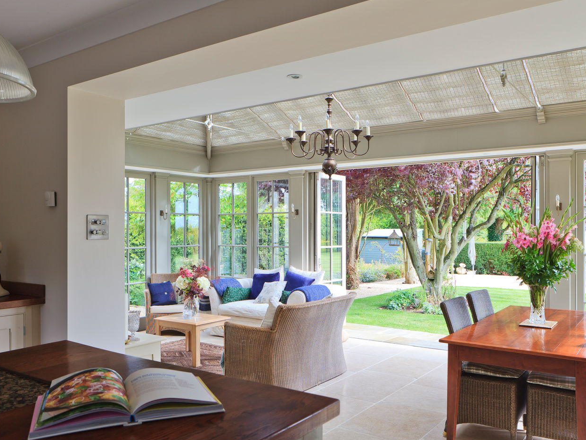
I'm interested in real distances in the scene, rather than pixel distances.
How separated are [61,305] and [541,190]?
14.5 ft

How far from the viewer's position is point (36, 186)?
3.13m

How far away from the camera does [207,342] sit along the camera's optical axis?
6112 mm

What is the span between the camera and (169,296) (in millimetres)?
6502

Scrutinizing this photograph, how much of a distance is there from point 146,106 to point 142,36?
1.33 m

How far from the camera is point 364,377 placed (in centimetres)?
460

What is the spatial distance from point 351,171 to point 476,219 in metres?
3.74

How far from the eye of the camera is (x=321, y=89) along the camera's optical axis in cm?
349

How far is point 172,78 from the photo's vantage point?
9.26 ft

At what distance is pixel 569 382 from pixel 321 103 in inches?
152

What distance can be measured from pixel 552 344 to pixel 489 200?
23.8ft

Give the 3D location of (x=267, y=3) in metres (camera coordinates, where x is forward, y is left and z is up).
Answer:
(2.11, 0.11, 0.93)

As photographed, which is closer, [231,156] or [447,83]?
[447,83]

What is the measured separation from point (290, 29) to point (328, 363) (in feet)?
10.3

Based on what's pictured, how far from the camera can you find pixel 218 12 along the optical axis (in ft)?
7.50

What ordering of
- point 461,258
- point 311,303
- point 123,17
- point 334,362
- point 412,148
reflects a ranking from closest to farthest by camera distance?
point 123,17, point 311,303, point 334,362, point 412,148, point 461,258

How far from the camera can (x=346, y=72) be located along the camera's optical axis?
3.15 metres

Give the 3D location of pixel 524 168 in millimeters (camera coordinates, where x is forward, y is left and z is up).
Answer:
(7855, -3715, 822)

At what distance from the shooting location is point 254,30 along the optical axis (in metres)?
2.15

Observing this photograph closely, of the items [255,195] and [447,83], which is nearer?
[447,83]

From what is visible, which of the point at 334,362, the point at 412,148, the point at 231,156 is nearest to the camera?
the point at 334,362

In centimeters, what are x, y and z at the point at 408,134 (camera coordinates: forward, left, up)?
(545, -128, 95)
